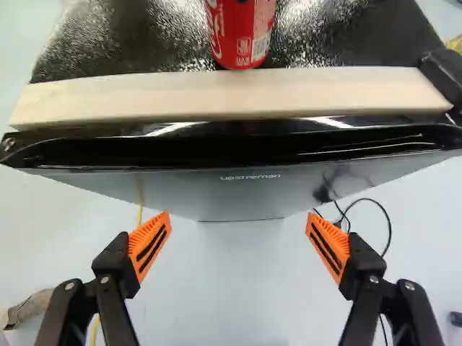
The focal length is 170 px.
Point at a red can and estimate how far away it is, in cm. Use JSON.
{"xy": [242, 32], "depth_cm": 13.9}
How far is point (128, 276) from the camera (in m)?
0.114
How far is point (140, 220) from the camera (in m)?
0.918
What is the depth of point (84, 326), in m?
0.098
